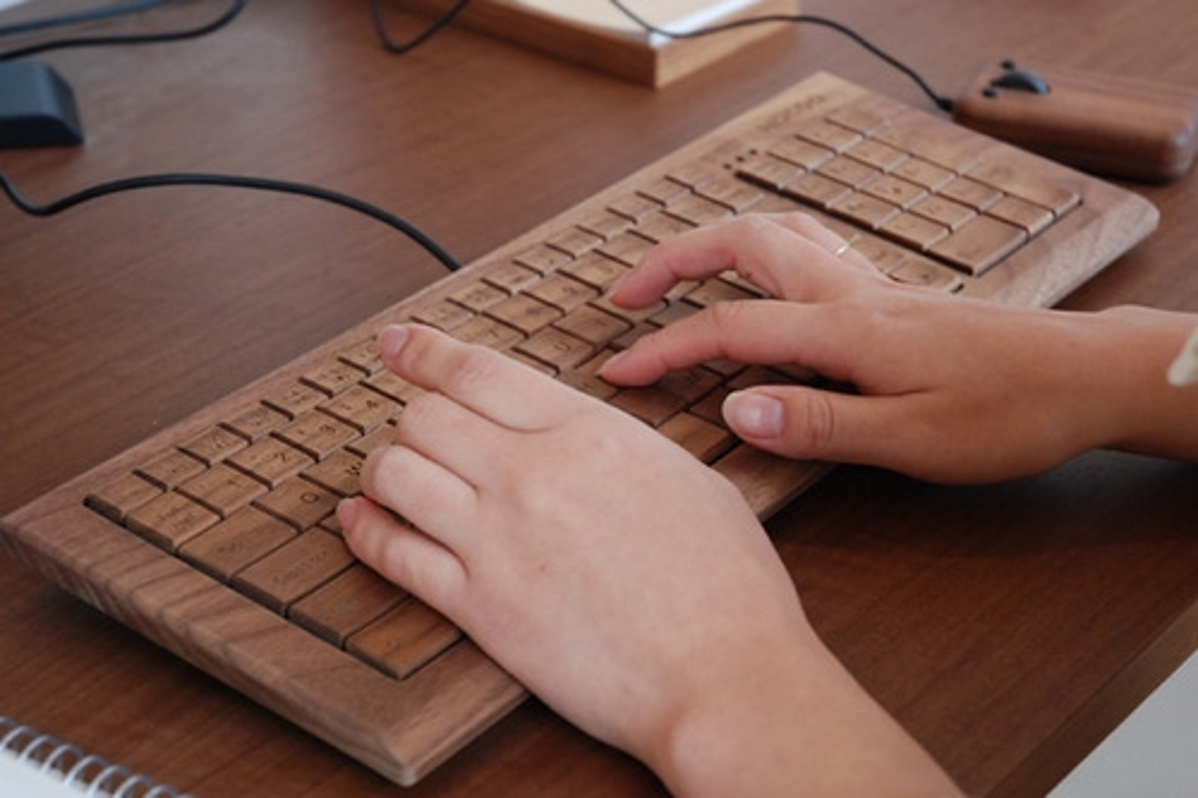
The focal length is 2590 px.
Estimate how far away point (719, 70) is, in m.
1.237
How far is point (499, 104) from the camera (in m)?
1.203
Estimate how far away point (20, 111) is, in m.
1.147
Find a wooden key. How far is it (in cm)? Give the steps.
Location: (293, 569)
Edges: (245, 593), (346, 547)
Size in the image = √((346 − 245)² + (593 − 547)²) = 111 px
Real size ≈ 3.6 cm
Distance from the camera = focal length × real size ÷ size in the image = 2590 × 3.6 ÷ 111 = 84.0 cm
